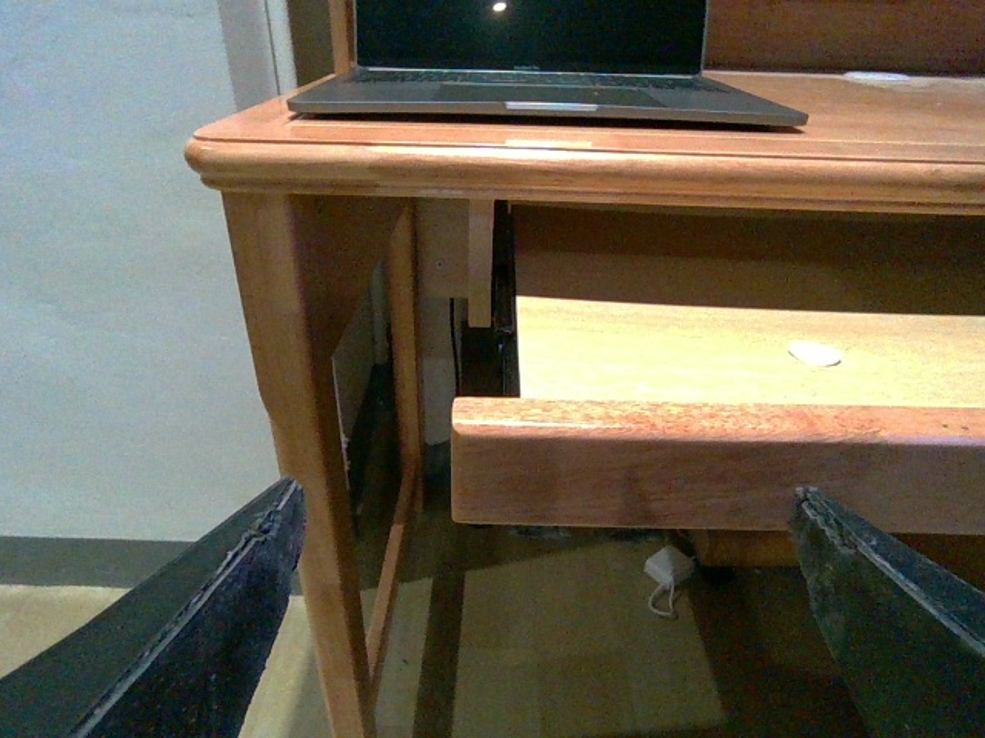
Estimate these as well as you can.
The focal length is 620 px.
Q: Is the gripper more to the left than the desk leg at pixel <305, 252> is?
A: no
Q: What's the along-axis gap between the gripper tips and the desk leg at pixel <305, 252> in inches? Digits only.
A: 10.2
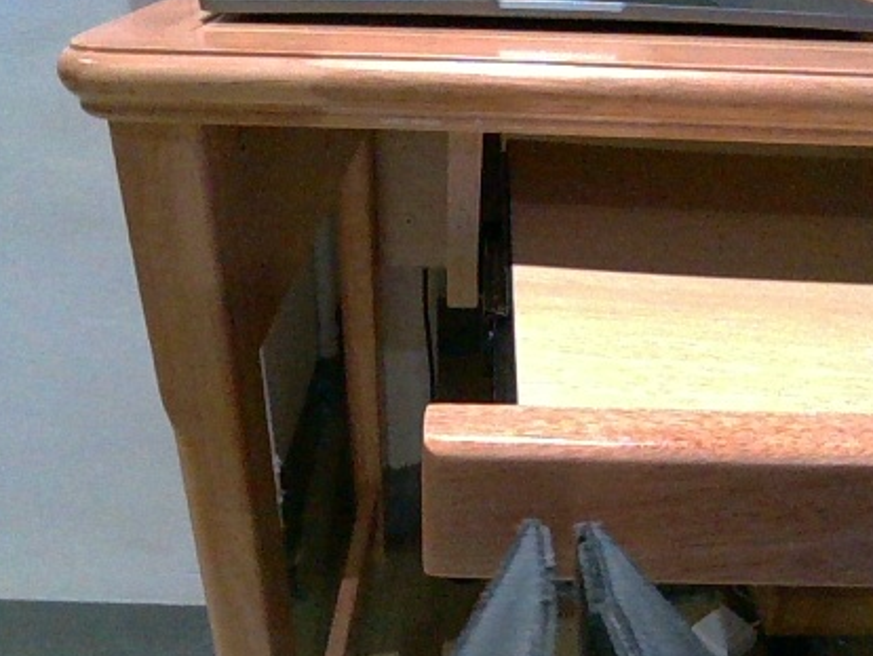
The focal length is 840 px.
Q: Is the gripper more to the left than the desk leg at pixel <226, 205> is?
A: no
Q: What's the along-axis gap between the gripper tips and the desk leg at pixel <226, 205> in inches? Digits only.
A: 10.2
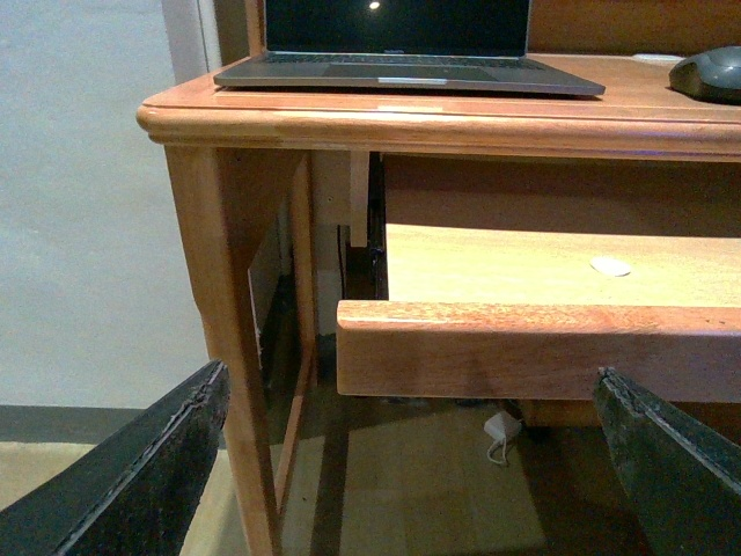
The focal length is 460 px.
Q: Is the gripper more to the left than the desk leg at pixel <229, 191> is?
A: no
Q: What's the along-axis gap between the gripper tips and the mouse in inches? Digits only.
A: 12.4
